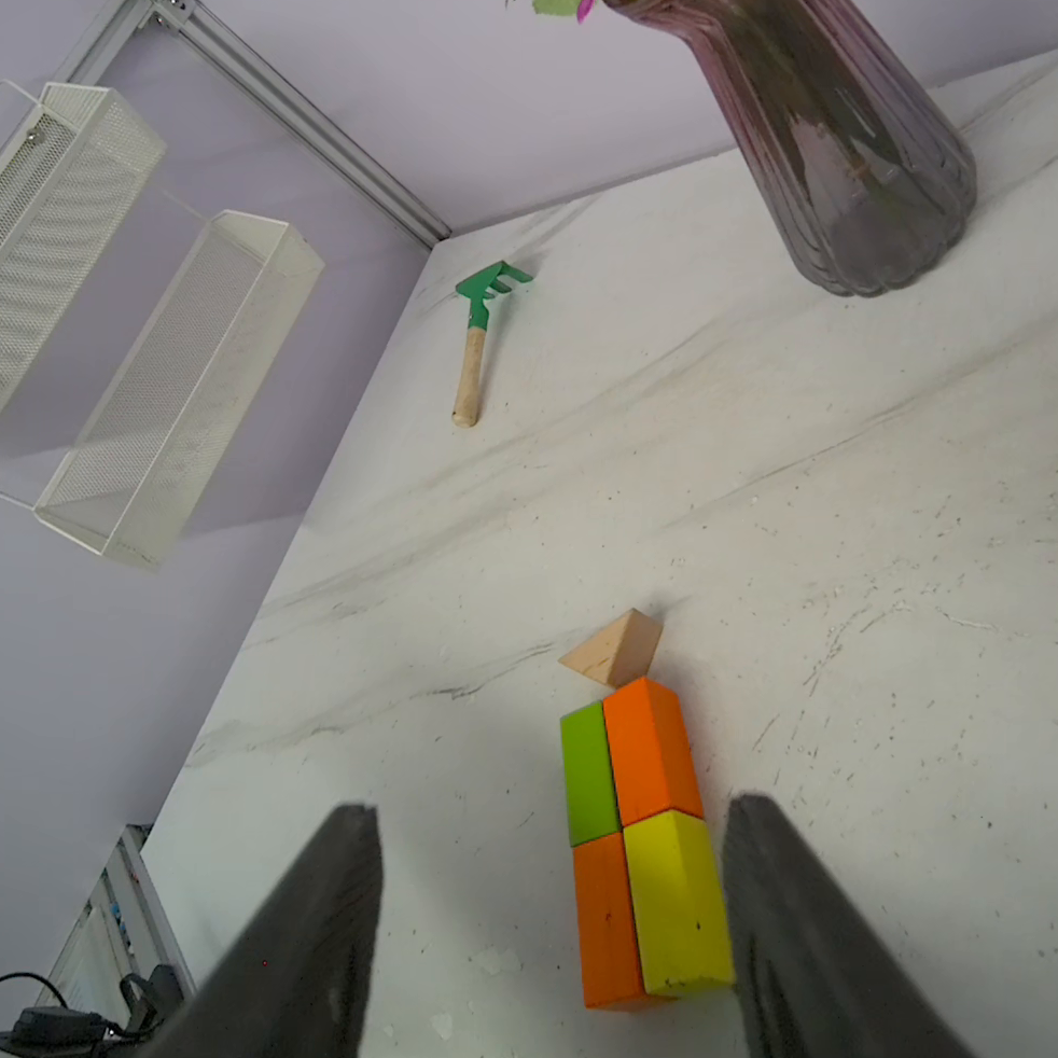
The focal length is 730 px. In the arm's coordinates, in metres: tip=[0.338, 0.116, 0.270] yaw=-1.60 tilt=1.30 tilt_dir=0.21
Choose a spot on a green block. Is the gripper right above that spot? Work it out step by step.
Green block: pixel (588, 761)
Spot straight below the gripper: (1055, 1029)
Error right in the picture ≈ -0.164 m
Error up in the picture ≈ 0.109 m
Picture right, in the arm's axes = (cos(yaw), sin(yaw)) = (cos(-1.60), sin(-1.60)) = (-0.029, -1.000)
Picture up, in the arm's axes = (-sin(yaw), cos(yaw)) = (1.000, -0.029)
Move = error right · picture right + error up · picture up = -0.164 · (-0.029, -1.000) + 0.109 · (1.000, -0.029) = (0.114, 0.161) m
Target = tip + move = (0.338, 0.116) + (0.114, 0.161) = (0.452, 0.277) m
Distance to move = √(0.114² + 0.161²) = 0.197 m
Lined up (within 0.02 m)? 0.197 ≥ 0.02, so no
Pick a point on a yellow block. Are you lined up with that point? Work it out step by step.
Yellow block: pixel (674, 882)
Spot straight below the gripper: (1055, 1029)
Error right in the picture ≈ -0.121 m
Error up in the picture ≈ 0.052 m
Picture right, in the arm's axes = (cos(yaw), sin(yaw)) = (cos(-1.60), sin(-1.60)) = (-0.029, -1.000)
Picture up, in the arm's axes = (-sin(yaw), cos(yaw)) = (1.000, -0.029)
Move = error right · picture right + error up · picture up = -0.121 · (-0.029, -1.000) + 0.052 · (1.000, -0.029) = (0.056, 0.119) m
Target = tip + move = (0.338, 0.116) + (0.056, 0.119) = (0.394, 0.235) m
Distance to move = √(0.056² + 0.119²) = 0.132 m
Lined up (within 0.02 m)? 0.132 ≥ 0.02, so no
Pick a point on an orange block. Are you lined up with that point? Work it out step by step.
Orange block: pixel (645, 721)
Spot straight below the gripper: (1055, 1029)
Error right in the picture ≈ -0.126 m
Error up in the picture ≈ 0.117 m
Picture right, in the arm's axes = (cos(yaw), sin(yaw)) = (cos(-1.60), sin(-1.60)) = (-0.029, -1.000)
Picture up, in the arm's axes = (-sin(yaw), cos(yaw)) = (1.000, -0.029)
Move = error right · picture right + error up · picture up = -0.126 · (-0.029, -1.000) + 0.117 · (1.000, -0.029) = (0.121, 0.123) m
Target = tip + move = (0.338, 0.116) + (0.121, 0.123) = (0.459, 0.239) m
Distance to move = √(0.121² + 0.123²) = 0.173 m
Lined up (within 0.02 m)? 0.173 ≥ 0.02, so no
